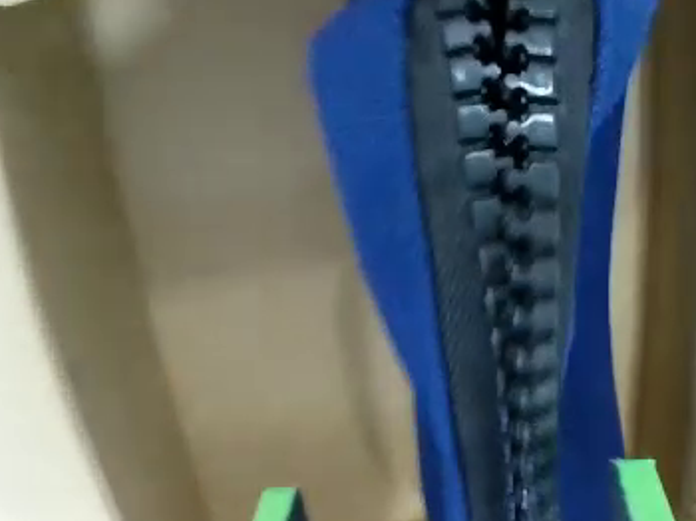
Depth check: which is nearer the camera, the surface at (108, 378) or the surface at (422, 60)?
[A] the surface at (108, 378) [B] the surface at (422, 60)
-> [B]
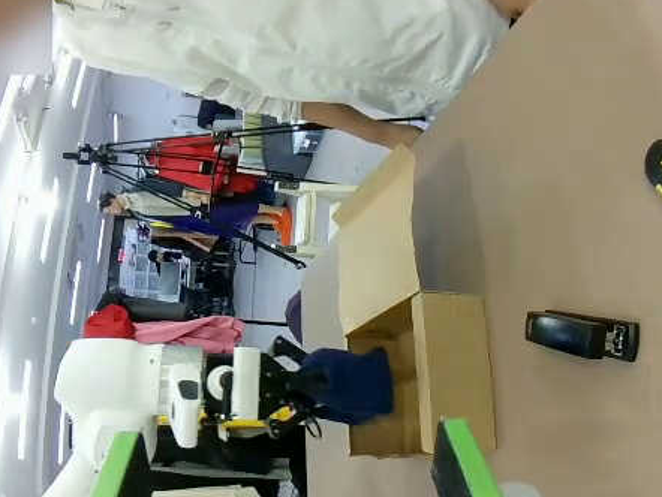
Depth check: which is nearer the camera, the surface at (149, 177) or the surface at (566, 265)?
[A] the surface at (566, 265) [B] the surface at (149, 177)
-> [A]
